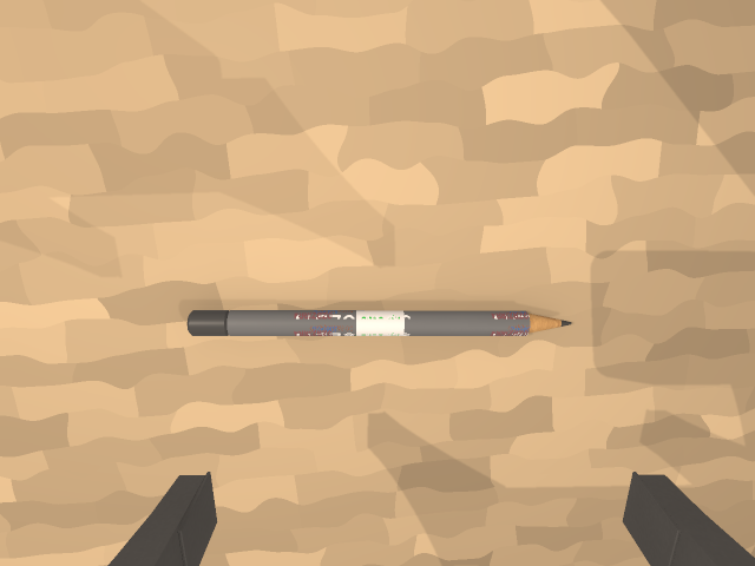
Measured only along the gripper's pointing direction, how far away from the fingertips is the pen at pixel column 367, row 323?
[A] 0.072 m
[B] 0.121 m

A

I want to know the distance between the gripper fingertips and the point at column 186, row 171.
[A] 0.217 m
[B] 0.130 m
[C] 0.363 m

B

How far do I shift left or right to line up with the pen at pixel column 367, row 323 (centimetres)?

1.4 cm to the left.

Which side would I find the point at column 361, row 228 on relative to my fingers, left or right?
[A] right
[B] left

B

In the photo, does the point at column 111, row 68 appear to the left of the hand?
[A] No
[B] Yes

B

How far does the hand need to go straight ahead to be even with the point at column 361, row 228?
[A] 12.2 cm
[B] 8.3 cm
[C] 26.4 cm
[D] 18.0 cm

B

